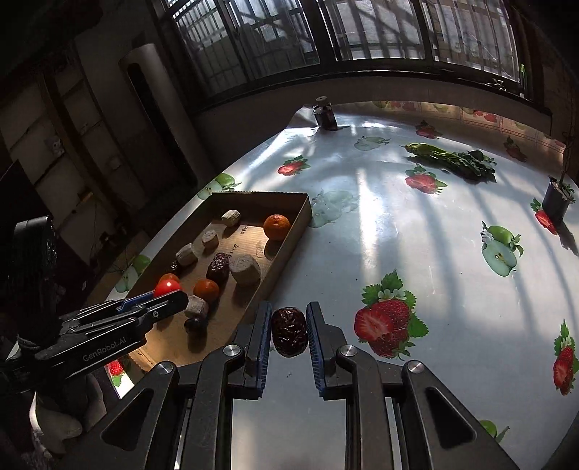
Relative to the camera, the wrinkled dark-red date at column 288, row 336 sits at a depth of 107 mm.
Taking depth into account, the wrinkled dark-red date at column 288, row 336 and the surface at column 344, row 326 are 114 mm apart.
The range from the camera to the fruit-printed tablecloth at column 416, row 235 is 245 mm.
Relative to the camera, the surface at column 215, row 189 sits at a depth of 454 mm.
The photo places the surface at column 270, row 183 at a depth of 428 mm.
